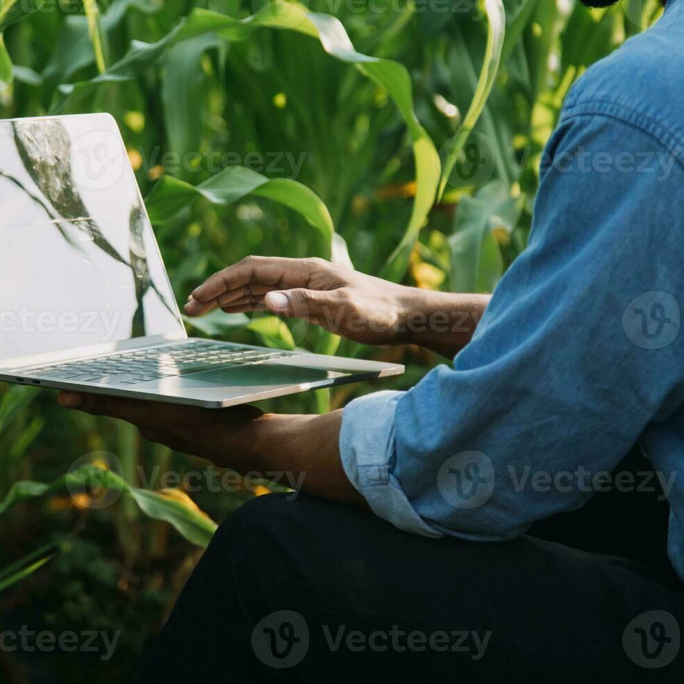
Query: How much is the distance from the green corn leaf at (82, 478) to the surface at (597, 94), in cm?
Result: about 71.9 cm
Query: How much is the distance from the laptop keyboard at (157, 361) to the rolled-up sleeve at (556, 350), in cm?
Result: about 43.4 cm
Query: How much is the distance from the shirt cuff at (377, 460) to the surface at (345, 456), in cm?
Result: about 3.1 cm
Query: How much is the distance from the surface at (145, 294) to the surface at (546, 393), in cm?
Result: about 52.1 cm
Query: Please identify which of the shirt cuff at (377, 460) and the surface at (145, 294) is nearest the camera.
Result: the shirt cuff at (377, 460)
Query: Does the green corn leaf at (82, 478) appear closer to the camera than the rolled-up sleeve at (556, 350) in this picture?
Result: no
